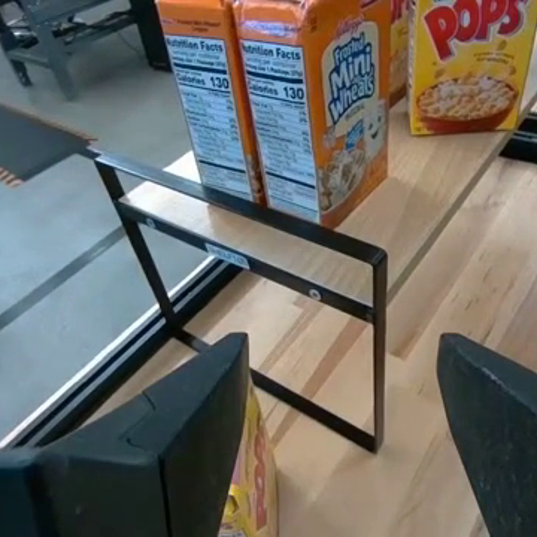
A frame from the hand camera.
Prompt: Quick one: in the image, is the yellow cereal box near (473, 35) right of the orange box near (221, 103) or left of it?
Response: right

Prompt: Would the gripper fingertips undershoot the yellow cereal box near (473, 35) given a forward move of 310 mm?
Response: No

